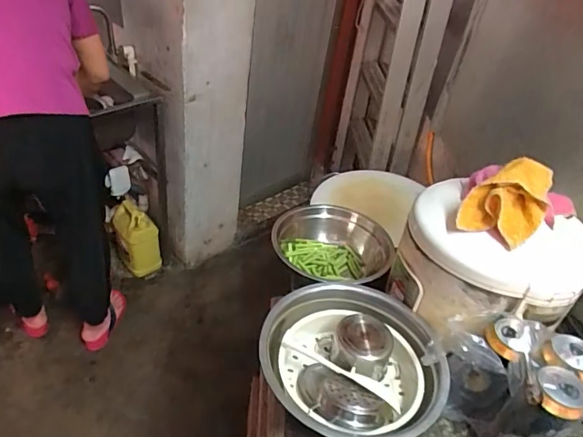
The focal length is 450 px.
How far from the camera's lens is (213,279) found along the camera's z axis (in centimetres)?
201.4

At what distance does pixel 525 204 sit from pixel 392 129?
1.14 metres

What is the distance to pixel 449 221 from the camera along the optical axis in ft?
2.23

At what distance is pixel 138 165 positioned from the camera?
186.4 cm

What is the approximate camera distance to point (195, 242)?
2.02 metres

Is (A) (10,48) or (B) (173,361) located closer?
(A) (10,48)

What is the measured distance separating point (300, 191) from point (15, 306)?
141.1 cm

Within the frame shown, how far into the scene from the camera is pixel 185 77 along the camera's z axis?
1442mm

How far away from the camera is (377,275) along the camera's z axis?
83.5 centimetres

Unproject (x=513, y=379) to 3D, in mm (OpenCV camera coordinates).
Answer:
(278, 203, 592)

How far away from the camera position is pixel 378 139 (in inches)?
70.33

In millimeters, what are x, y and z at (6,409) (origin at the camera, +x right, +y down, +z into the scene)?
(-951, 637, 1437)

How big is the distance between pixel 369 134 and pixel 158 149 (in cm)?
97.8

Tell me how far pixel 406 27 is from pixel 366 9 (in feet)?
1.63

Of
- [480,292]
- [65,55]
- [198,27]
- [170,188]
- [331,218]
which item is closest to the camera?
[480,292]

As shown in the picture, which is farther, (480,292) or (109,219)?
(109,219)

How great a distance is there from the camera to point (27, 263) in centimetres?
158.7

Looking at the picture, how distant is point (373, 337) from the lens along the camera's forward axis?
704 mm

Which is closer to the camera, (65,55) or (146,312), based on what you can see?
(65,55)

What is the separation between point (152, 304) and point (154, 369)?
305 millimetres

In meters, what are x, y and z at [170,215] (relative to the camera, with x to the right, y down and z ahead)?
(-0.522, -0.014, 1.916)

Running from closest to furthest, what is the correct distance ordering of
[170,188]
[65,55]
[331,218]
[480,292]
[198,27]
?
[480,292]
[331,218]
[65,55]
[198,27]
[170,188]

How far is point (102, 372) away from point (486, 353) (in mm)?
1420
